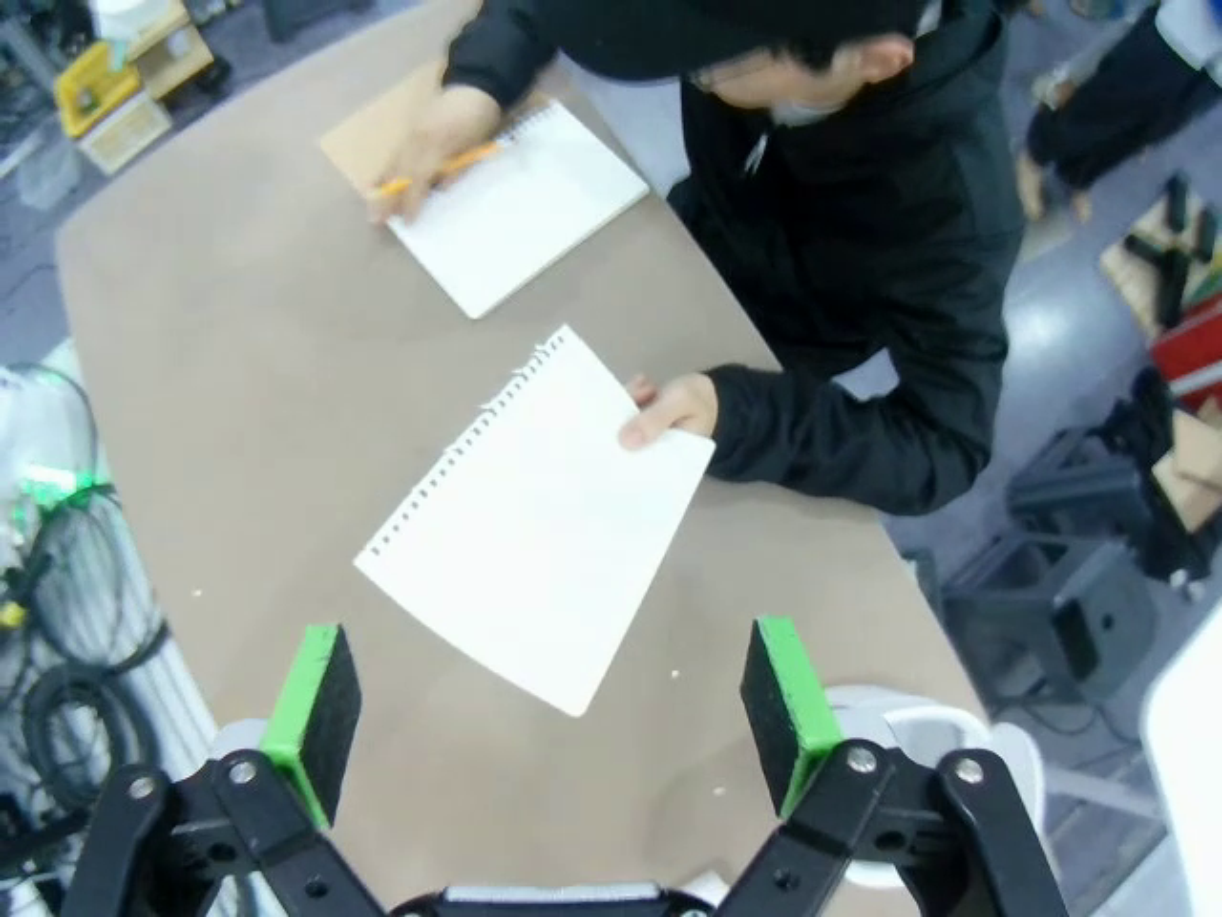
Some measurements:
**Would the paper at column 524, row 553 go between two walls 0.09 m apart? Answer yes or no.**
No.

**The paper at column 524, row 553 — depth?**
Roughly 37.0 cm.

